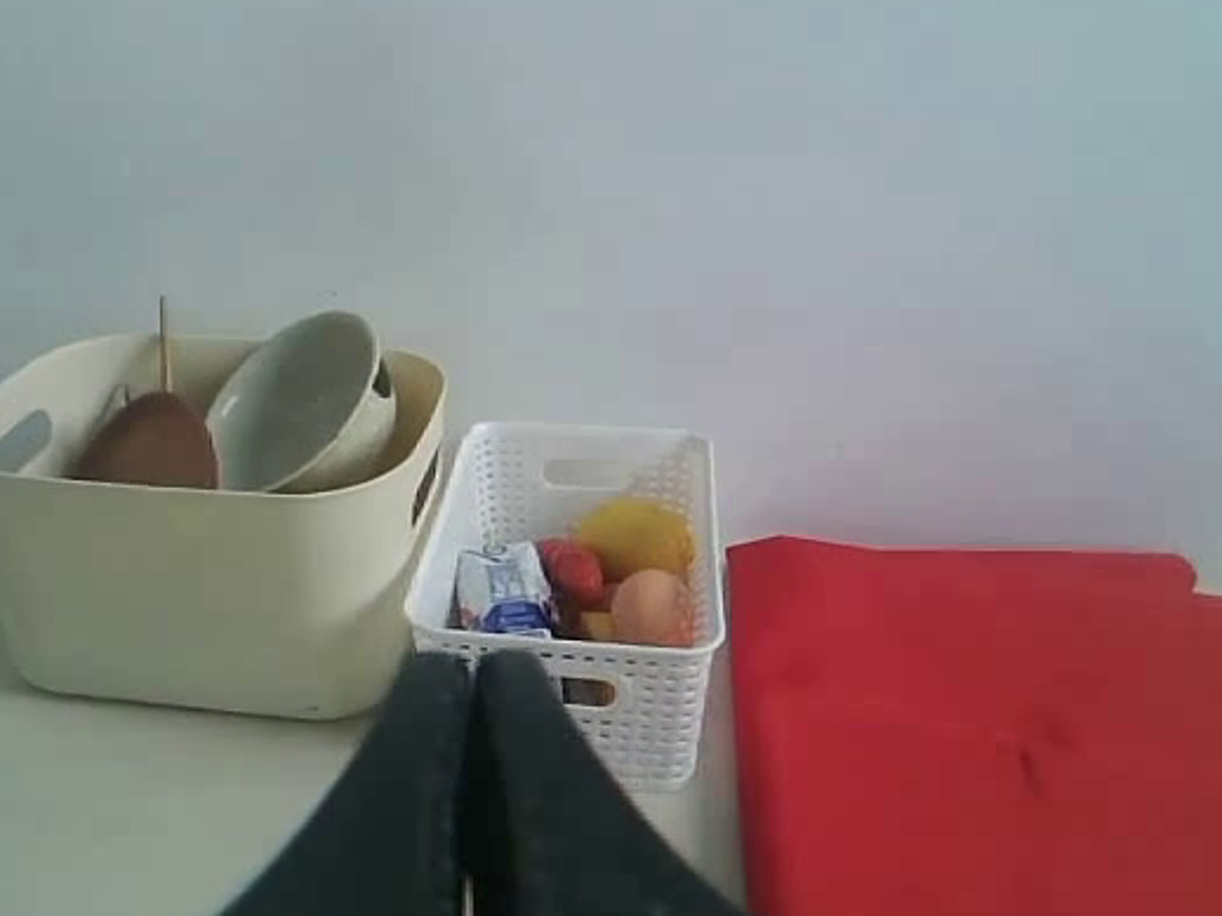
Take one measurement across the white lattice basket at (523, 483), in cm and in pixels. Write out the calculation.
Actual size ≈ 15.3 cm
Edges: (425, 555), (722, 625)
Size in pixels = √((722 − 425)² + (625 − 555)²) = 305 px
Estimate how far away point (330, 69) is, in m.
0.640
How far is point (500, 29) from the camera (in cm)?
61.3
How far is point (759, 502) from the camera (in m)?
0.718
